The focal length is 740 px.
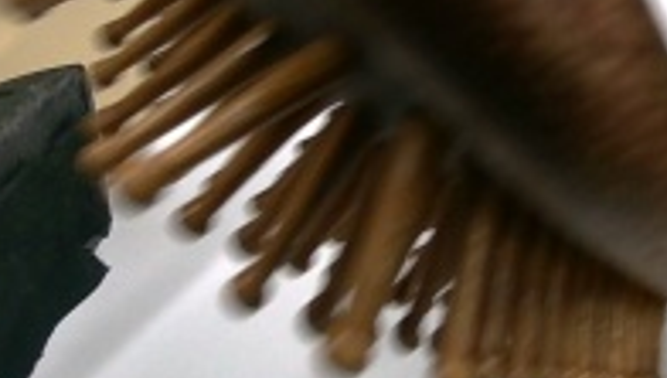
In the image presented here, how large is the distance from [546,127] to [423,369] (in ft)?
0.587

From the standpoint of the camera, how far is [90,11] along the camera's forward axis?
203 mm

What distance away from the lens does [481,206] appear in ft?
0.239

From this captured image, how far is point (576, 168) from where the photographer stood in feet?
0.227

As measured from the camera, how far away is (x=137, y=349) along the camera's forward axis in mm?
229

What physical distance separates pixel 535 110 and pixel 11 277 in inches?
2.04

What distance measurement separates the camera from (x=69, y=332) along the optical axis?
230mm

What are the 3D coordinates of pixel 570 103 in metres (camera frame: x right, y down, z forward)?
(0.022, -0.008, 0.066)

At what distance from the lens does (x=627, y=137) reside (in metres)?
0.068

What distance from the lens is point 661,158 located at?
0.070 metres

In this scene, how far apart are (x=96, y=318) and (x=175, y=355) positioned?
0.028m

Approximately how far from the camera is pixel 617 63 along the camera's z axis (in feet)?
0.213

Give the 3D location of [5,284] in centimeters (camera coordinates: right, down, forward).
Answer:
(-3.0, 0.9, 7.2)

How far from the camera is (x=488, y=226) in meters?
0.073

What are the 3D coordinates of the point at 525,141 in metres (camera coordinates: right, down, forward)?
(0.018, -0.005, 0.069)
